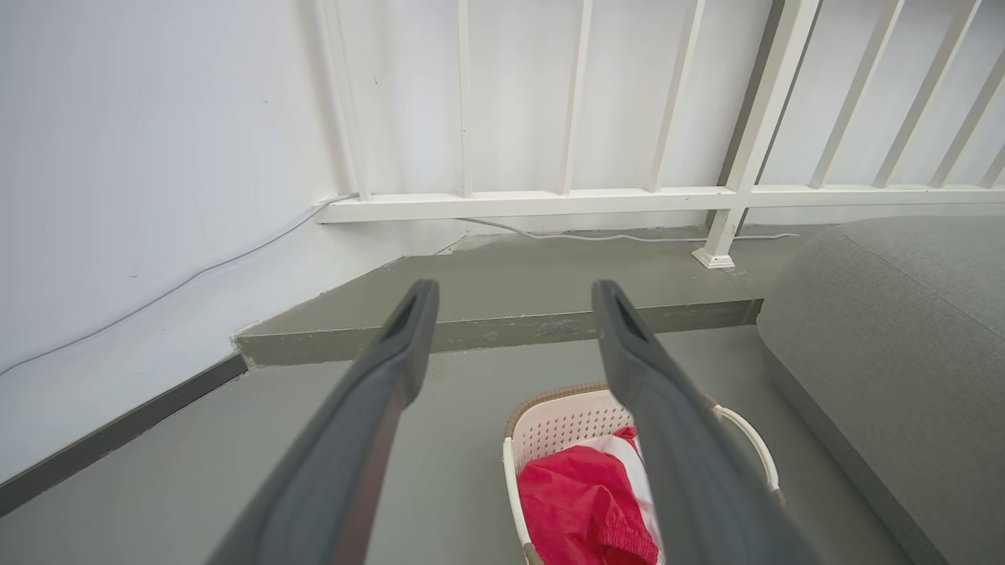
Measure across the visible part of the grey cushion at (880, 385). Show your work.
True size ≈ 40.3 cm
Edges: (880, 220), (880, 515)
Apparent size = 515 − 220 = 295 px
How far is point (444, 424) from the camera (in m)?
0.626
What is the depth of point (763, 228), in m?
1.087
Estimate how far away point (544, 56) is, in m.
0.850
